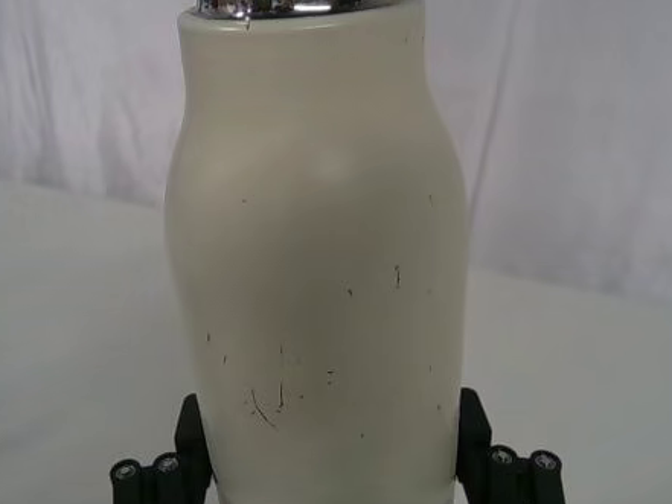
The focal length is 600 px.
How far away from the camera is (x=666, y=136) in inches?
18.24

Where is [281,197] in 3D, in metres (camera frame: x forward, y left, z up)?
(0.108, 0.010, 0.010)

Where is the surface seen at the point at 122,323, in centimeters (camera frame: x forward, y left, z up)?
(44.8, 16.1, -5.4)

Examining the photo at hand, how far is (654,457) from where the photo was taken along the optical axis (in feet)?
1.083

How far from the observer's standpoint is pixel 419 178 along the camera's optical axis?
0.378 ft

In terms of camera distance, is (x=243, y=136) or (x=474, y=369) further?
(x=474, y=369)

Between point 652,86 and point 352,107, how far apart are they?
1.400 feet

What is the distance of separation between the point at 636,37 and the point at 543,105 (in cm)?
8.0

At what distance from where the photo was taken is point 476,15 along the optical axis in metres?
0.469

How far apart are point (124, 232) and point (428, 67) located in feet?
1.087

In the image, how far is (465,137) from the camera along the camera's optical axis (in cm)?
51.9

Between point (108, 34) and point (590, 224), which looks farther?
point (108, 34)

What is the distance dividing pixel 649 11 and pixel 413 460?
415 mm

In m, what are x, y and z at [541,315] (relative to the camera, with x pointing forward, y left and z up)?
(0.452, -0.151, -0.047)

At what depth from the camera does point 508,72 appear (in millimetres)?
481

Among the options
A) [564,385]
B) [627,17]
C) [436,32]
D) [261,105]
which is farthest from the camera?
[436,32]

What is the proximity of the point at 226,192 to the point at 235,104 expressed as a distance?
0.016 m

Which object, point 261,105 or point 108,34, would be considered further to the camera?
point 108,34

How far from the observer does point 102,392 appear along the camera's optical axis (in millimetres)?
380

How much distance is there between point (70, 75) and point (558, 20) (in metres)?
0.517

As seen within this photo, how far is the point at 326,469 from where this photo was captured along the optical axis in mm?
139

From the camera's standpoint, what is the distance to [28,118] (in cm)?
71.8

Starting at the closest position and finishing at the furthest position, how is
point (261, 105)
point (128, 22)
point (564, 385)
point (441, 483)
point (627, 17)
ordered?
point (261, 105)
point (441, 483)
point (564, 385)
point (627, 17)
point (128, 22)
